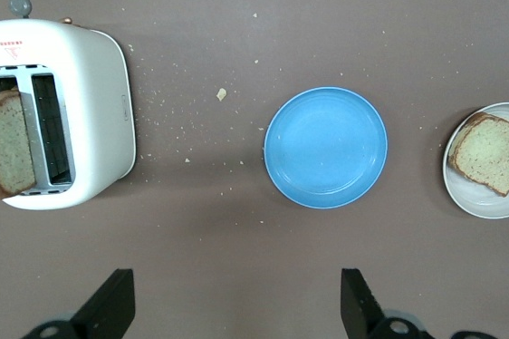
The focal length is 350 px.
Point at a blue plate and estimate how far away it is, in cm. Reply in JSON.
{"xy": [325, 143], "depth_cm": 58.1}
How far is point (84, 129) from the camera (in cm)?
40.8
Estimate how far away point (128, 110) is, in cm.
53.4
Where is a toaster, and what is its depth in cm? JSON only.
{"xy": [68, 69], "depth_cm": 39.3}
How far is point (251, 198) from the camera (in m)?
0.597
